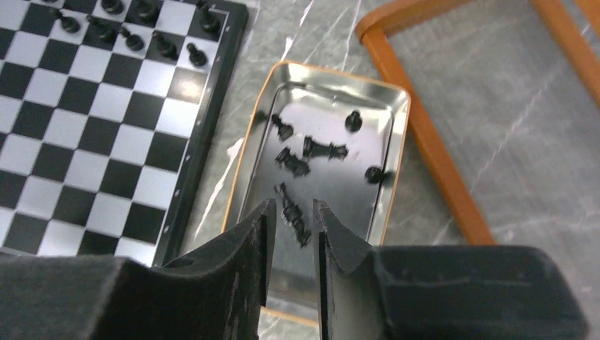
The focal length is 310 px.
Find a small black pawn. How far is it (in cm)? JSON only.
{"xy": [284, 127], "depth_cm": 27.9}
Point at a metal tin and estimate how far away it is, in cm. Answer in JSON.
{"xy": [313, 95], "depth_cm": 29.0}
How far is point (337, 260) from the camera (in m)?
0.07
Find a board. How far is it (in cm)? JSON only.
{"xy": [111, 109], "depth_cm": 27.7}
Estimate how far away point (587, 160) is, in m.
0.29
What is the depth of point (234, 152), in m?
0.29
